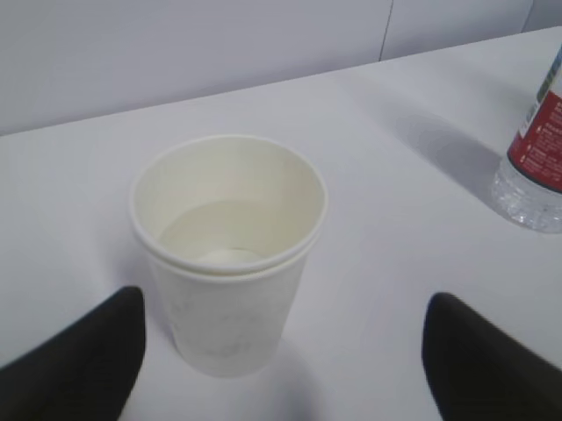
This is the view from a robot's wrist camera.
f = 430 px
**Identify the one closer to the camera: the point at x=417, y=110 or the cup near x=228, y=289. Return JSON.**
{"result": "cup near x=228, y=289"}

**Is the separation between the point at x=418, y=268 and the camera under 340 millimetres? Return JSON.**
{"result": true}

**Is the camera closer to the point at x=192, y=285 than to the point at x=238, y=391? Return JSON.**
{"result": true}

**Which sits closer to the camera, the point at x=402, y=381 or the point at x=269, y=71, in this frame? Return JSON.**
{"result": "point at x=402, y=381"}

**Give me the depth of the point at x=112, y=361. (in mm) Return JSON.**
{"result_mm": 99}

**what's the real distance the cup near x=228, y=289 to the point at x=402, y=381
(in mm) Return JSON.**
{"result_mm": 104}

